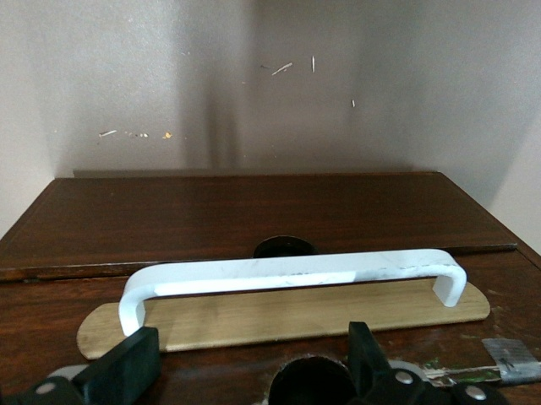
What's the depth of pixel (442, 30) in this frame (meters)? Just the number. 0.245
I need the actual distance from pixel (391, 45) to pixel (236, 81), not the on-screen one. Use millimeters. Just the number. 121
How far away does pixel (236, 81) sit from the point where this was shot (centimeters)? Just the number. 24.5
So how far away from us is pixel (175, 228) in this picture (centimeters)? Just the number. 21.0
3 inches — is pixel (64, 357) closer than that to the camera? Nope.
